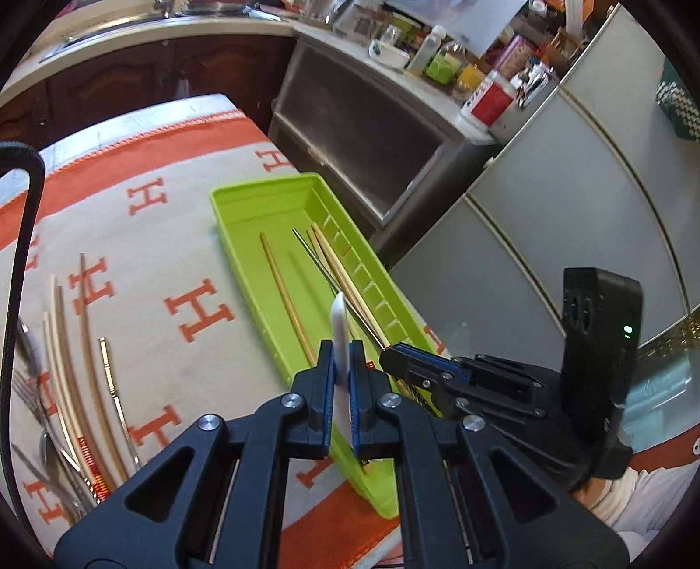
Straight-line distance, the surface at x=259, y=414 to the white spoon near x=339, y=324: 5.0 cm.
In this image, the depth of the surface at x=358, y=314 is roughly 25.0 cm.
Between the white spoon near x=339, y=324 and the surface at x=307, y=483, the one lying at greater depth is the surface at x=307, y=483.
